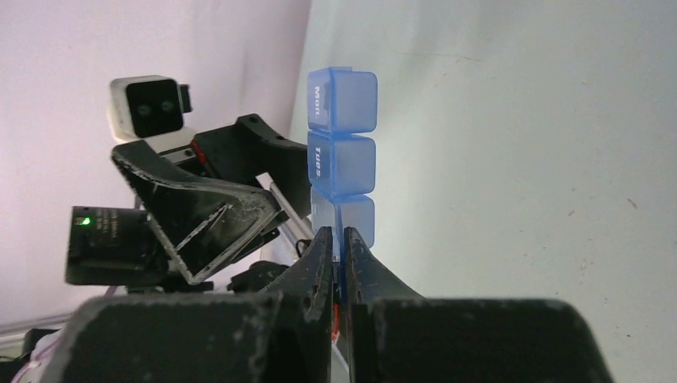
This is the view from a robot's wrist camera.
From the lens, the spot at (560, 117) is about 10.1 inches away.
The estimated depth of the spot at (209, 59) from the camera is 23.8 inches.
Of the two, the spot at (185, 191) and the spot at (58, 65), the one nearest the camera is the spot at (185, 191).
Of the spot at (47, 144) and the spot at (318, 193), the more remote from the camera is the spot at (47, 144).
The camera is separated from the spot at (181, 49) by 22.7 inches.
Straight-line distance, the spot at (47, 144) to the spot at (58, 65): 5.0 inches.
